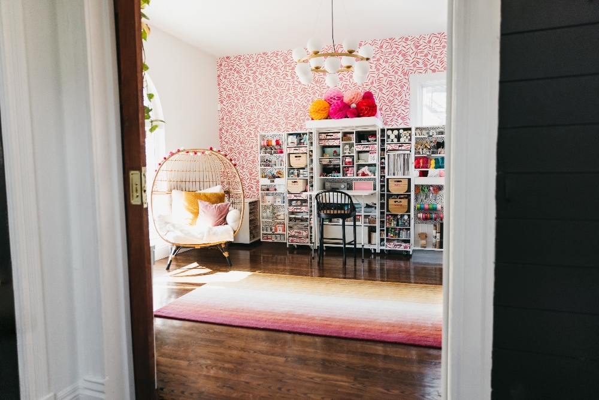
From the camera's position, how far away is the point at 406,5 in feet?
14.5

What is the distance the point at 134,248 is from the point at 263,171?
175 inches

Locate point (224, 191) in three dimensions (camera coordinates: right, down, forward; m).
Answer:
(-1.07, -0.13, 5.50)

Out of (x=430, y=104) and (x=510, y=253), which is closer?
(x=510, y=253)

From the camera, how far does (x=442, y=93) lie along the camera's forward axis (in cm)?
552

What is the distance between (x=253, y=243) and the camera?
6016mm

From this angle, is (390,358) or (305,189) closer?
(390,358)

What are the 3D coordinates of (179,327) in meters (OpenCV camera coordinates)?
(-0.87, 0.92, 2.80)

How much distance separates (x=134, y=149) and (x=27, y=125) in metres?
0.35

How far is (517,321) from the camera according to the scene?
3.70 feet

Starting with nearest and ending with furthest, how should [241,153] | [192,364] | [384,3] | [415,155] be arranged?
[192,364] < [384,3] < [415,155] < [241,153]

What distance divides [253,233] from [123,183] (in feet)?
14.8

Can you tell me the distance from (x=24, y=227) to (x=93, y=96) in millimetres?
521

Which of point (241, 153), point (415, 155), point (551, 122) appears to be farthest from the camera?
point (241, 153)

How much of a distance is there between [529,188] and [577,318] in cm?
38

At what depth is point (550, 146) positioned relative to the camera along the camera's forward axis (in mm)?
1067

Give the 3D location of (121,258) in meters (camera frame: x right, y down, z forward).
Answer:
(-0.71, 0.23, 1.54)

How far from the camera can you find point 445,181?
1227 mm

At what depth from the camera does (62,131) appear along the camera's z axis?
1.48 metres

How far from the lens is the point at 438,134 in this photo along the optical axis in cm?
524

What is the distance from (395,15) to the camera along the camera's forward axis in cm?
476

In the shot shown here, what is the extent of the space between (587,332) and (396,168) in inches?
165

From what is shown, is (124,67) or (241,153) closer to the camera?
(124,67)
